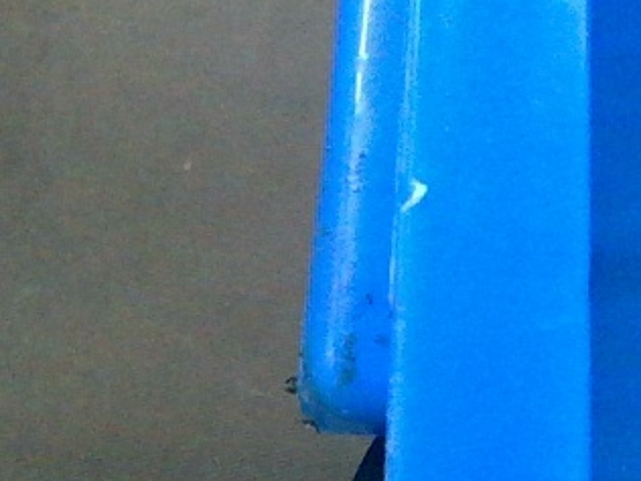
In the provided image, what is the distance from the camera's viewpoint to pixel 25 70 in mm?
545

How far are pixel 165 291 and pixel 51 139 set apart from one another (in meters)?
0.138

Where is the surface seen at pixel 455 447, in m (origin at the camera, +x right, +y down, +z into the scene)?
(0.010, 0.016, 0.062)

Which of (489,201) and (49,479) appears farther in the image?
(49,479)

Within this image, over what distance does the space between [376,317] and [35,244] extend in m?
0.411

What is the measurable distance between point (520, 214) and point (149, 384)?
0.353 meters

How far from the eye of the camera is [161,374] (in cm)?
40.2

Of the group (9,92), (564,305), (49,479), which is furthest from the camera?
(9,92)

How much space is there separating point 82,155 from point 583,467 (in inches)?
18.54

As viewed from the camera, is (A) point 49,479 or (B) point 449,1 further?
(A) point 49,479

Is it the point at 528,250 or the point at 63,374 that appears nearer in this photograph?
the point at 528,250

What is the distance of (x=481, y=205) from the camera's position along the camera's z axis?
0.066 meters

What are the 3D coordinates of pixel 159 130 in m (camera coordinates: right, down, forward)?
(-0.098, -0.067, 0.513)

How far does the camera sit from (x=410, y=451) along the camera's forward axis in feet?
0.203

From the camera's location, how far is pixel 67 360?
1.339 feet

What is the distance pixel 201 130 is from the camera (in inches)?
20.19

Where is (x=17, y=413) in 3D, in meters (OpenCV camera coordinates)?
(-0.140, 0.081, 0.388)

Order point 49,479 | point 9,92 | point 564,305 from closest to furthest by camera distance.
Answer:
1. point 564,305
2. point 49,479
3. point 9,92

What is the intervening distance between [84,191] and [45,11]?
17.4 centimetres

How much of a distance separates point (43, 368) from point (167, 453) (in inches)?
3.11

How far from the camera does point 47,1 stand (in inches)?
23.19

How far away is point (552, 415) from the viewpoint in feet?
0.204

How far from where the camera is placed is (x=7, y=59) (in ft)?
1.812
